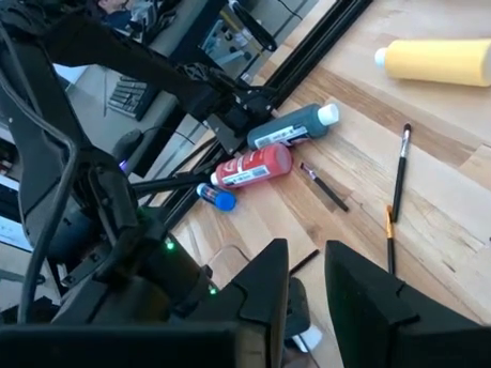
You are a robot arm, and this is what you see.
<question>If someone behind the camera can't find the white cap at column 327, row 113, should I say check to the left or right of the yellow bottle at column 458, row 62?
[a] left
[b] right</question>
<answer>a</answer>
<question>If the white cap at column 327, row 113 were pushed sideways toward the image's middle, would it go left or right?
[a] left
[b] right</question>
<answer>a</answer>
